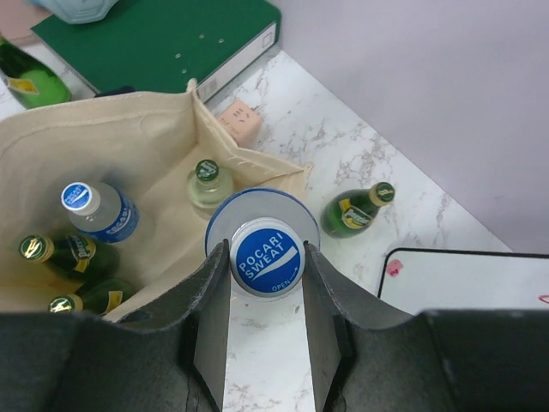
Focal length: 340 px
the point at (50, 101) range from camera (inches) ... 19.2
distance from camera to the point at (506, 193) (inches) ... 20.6
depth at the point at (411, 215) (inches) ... 23.6
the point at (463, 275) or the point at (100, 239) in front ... point at (100, 239)
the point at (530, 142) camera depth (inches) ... 17.1
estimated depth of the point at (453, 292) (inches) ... 17.8
